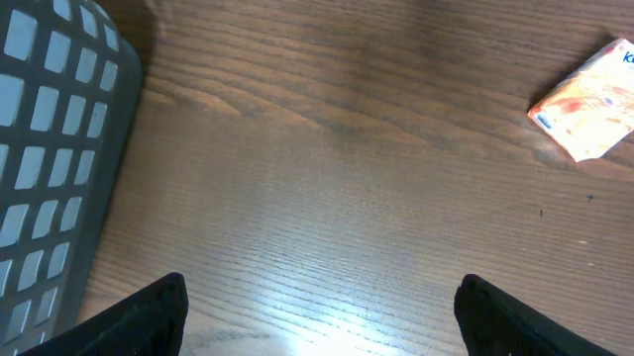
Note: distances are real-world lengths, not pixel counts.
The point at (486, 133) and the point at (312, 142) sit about 14.2 cm from each other.
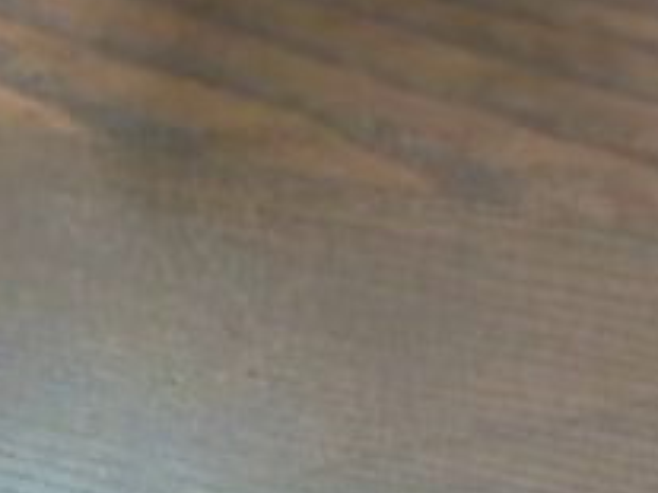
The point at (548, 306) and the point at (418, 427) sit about 4.5 cm from each other.
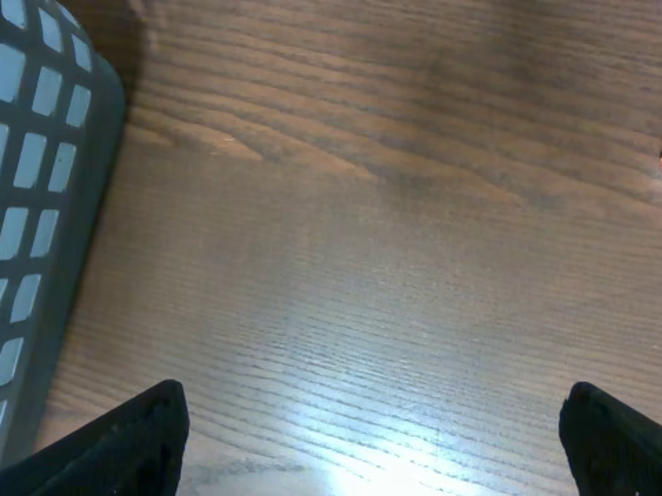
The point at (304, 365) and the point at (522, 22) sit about 24.6 cm from each other.
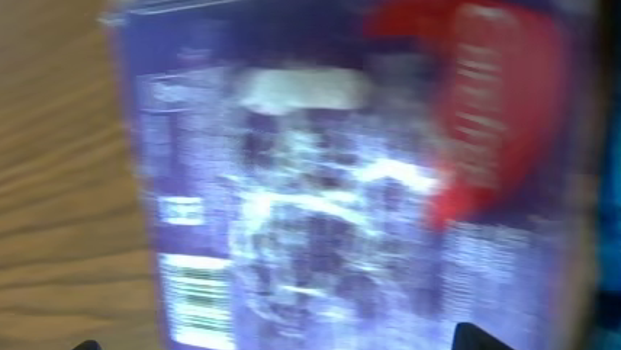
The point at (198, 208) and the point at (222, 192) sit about 1.0 cm from each other.
